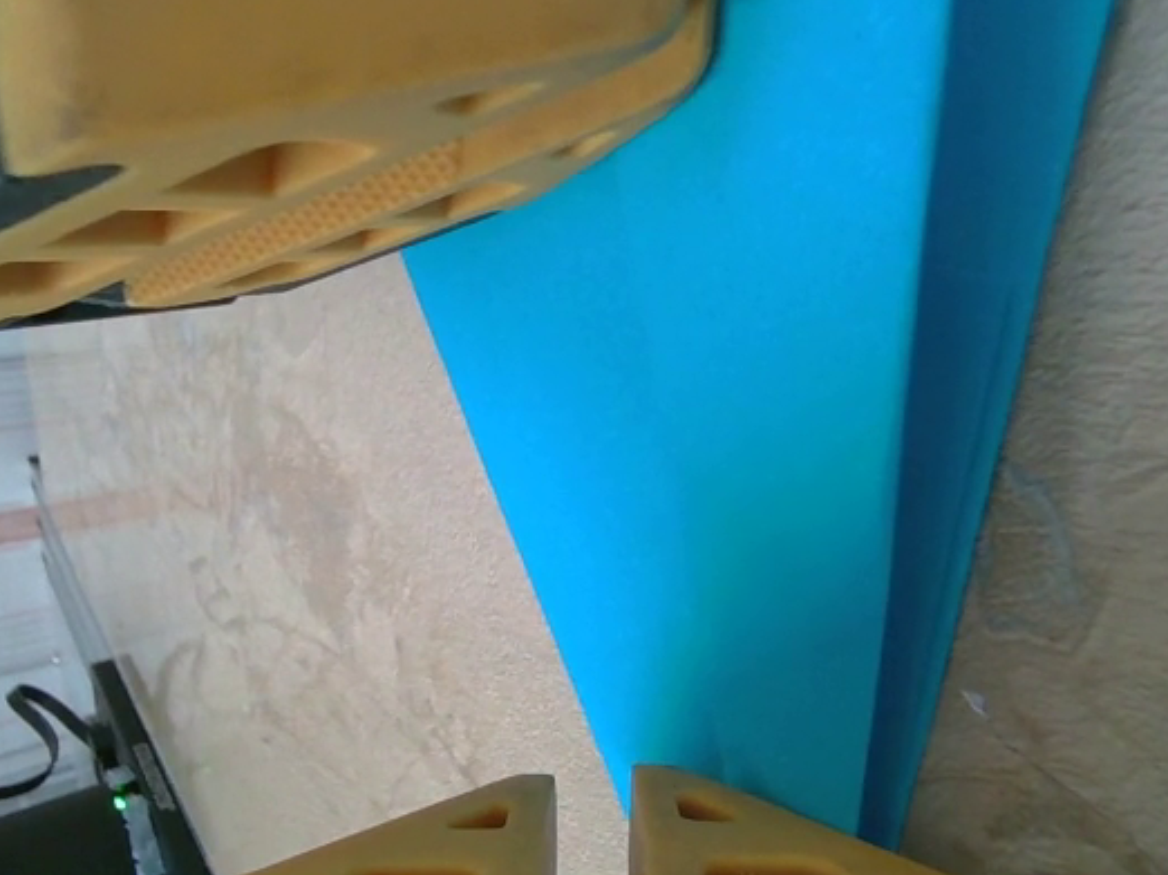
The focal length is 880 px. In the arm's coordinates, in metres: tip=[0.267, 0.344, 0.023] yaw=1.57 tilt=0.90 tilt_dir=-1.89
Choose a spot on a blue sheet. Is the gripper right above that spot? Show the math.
Blue sheet: at (676, 339)
Spot straight below the gripper: (671, 774)
Error right in the image ~ 0.005 m
Error up in the image ~ 0.049 m
Image right, in the arm's axes = (cos(yaw), sin(yaw)) = (cos(1.57), sin(1.57)) = (0.001, 1.000)
Image up, in the arm's axes = (-sin(yaw), cos(yaw)) = (-1.000, 0.001)
Move = error right * image right + error up * image up = 0.005 * (0.001, 1.000) + 0.049 * (-1.000, 0.001) = (-0.049, 0.005) m
Goal = tip + move = (0.267, 0.344) + (-0.049, 0.005) = (0.218, 0.349) m
Distance to move = sqrt((-0.049)**2 + 0.005**2) = 0.049 m
Lined up (within 0.02 m)? 0.049 >= 0.02, so no
